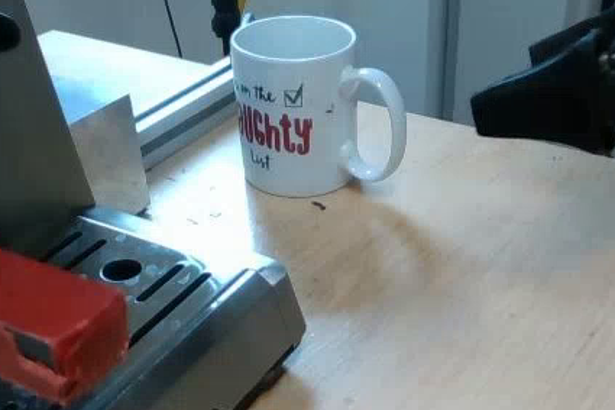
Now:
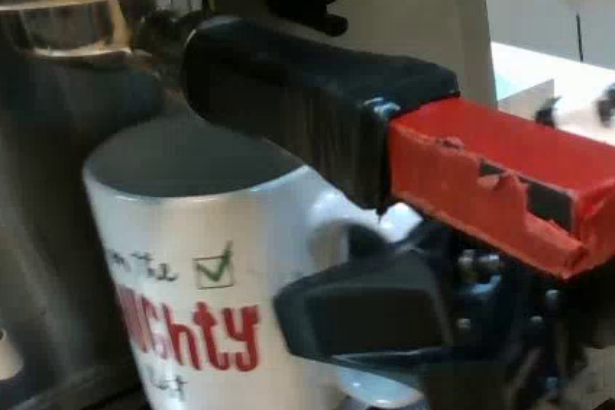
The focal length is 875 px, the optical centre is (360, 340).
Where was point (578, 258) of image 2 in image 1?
[70, 388]
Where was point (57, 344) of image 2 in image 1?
out of view
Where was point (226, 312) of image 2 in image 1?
out of view
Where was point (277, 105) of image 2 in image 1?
out of view
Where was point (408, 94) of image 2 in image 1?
out of view
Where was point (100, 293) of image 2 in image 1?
out of view
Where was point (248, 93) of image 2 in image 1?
out of view
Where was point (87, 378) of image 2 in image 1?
out of view
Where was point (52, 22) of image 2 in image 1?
out of view
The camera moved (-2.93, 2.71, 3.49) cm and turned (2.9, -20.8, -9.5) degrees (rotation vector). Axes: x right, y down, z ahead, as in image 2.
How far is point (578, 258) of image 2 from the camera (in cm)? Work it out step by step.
Match in image 1: (70, 388)
Lens distortion: small
With the camera's turn undone = (70, 388) rotated by (-2.9, 20.8, 9.5) degrees = (389, 409)
Shift in x = 389 − 578 = -189 px
Pixels from centre = 389 − 360 = 29 px
Depth = (focal length × move right − pixels from centre × move ahead) ÷ shift = (875 × (-2.93) − 29 × 3.49) ÷ (-189) = (-2563.75 − 101.21) ÷ (-189) = -2664.96 ÷ (-189) = 14.1 cm
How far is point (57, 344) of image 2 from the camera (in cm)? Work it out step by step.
Match in image 1: out of view, so can't triangulate
Depth by eye ≈ 32.7 cm
